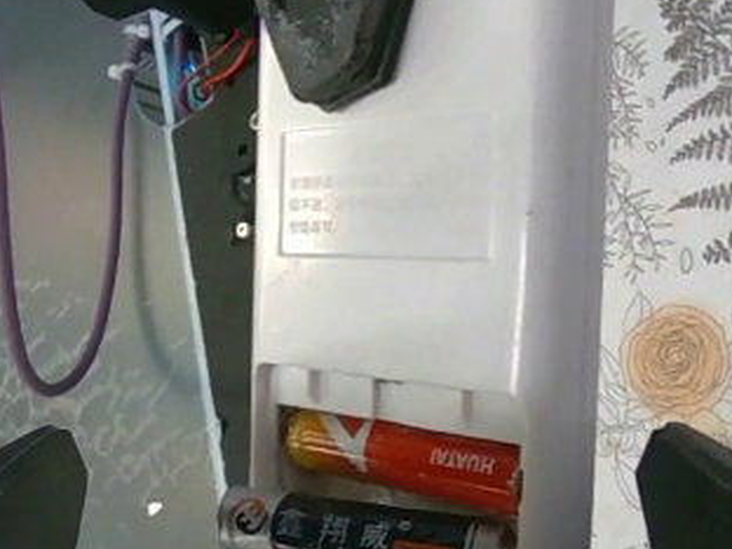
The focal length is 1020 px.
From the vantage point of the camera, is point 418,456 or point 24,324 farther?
point 24,324

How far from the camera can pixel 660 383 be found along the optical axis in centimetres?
36.3

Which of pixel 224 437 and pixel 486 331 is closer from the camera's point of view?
pixel 486 331

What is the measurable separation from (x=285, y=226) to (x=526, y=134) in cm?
4.1

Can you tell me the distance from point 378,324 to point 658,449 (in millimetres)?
43

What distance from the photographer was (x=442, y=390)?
13.1cm

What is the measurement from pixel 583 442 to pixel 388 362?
2.7 centimetres

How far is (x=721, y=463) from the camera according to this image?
0.121 m

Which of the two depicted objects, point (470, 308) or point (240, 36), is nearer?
point (470, 308)

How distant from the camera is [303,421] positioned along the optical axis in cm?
14.8

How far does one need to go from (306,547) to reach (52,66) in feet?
1.884

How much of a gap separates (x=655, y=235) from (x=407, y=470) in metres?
0.262

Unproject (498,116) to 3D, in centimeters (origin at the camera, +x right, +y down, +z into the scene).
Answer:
(1.6, -1.9, 12.4)

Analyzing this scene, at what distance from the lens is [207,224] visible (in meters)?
0.533

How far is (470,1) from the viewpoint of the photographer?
0.415 feet

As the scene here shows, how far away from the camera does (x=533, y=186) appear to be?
0.122m

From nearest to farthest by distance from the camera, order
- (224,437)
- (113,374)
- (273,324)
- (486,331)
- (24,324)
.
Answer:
(486,331), (273,324), (224,437), (113,374), (24,324)

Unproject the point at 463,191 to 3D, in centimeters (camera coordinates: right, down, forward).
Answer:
(1.2, -1.0, 12.7)

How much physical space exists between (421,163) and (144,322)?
44.6 centimetres

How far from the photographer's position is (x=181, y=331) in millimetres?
534

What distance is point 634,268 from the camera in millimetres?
377

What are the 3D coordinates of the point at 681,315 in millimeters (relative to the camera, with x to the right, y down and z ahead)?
(113, 15, 362)

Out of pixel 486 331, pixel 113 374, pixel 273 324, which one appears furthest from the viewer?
pixel 113 374
